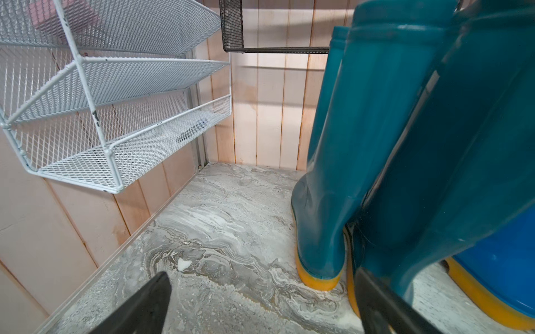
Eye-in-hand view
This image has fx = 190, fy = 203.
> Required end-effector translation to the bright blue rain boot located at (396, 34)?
6.8 centimetres to the right; 10.3 centimetres up; 5.3 centimetres forward
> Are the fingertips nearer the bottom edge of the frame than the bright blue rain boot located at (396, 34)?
yes
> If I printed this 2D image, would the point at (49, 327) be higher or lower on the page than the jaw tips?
lower
